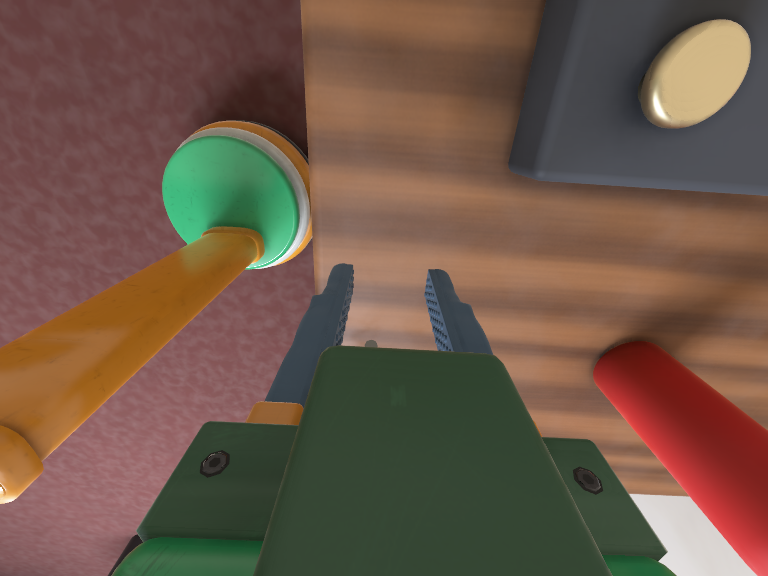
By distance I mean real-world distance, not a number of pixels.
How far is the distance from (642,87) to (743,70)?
33 millimetres

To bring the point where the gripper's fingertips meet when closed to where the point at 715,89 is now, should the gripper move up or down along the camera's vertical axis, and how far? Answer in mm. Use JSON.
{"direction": "up", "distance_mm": 74}

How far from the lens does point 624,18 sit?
125 millimetres

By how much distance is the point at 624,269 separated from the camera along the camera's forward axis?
22.7cm

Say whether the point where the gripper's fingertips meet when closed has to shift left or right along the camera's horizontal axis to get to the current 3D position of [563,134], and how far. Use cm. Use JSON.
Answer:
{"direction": "right", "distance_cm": 8.5}

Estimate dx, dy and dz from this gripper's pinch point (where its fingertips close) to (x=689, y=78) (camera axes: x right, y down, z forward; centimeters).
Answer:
(11.7, -7.8, -5.2)

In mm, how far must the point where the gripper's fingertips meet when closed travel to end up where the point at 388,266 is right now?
60

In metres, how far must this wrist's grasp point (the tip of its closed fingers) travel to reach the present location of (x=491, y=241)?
0.094

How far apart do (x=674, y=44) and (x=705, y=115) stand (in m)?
0.032

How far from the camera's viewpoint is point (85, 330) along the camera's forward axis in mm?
390

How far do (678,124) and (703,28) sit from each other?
3.2 centimetres

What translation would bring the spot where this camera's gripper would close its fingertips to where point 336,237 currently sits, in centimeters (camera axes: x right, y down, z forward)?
(-3.8, -3.2, 4.8)

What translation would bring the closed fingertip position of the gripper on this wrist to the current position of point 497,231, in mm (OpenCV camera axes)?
(78, -36, 45)

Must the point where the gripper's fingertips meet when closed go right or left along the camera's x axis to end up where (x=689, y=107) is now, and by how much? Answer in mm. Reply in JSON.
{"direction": "right", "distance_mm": 121}

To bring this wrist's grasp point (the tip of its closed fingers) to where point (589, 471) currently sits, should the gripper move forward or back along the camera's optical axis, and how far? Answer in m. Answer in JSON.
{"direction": "back", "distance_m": 0.113}

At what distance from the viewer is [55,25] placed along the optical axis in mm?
771

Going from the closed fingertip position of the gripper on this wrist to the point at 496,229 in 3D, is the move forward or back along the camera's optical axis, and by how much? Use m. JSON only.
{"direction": "forward", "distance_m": 0.045}

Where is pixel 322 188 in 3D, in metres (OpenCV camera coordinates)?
(-0.042, -0.067, 0.201)

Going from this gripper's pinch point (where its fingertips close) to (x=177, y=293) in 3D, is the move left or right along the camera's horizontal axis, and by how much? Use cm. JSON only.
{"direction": "left", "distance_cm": 35.7}

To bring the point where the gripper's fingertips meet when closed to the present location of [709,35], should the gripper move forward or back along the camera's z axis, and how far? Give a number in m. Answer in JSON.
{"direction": "back", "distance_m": 0.058}
